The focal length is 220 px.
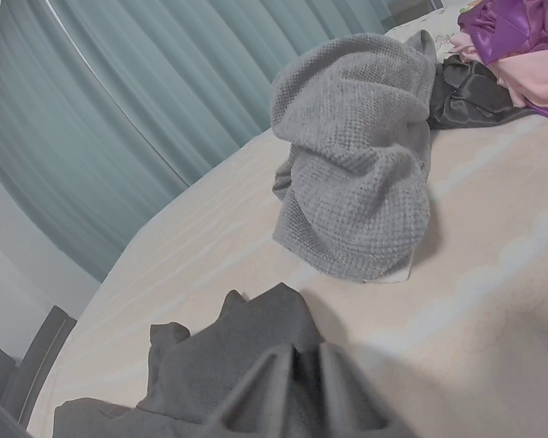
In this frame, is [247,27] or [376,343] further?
[247,27]

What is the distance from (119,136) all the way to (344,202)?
1660 mm

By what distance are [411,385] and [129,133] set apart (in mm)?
1676

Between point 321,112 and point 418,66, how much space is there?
0.424 feet

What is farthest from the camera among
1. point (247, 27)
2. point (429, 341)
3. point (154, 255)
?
point (247, 27)

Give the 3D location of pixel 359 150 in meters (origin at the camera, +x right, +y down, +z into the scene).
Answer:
(0.043, -0.035, 0.107)

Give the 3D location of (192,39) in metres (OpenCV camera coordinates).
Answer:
(-0.469, -0.980, 1.025)

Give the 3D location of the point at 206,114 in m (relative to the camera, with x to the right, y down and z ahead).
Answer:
(-0.401, -0.609, 1.243)

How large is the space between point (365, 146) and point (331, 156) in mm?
19

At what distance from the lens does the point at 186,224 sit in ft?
1.725

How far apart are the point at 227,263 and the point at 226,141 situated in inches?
48.04

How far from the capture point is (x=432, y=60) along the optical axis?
17.6cm

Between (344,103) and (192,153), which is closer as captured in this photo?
(344,103)

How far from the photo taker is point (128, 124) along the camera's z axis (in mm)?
1250

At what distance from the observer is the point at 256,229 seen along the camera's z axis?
26.4 cm

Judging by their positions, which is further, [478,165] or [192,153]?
[192,153]

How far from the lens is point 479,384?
50 millimetres

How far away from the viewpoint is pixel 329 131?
4.84 inches

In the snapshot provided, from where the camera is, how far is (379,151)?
0.332ft

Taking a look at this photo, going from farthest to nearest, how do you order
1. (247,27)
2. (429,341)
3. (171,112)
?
(171,112) > (247,27) > (429,341)

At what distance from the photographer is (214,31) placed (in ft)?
3.306

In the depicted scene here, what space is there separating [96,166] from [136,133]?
0.439 meters

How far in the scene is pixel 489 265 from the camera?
0.079m
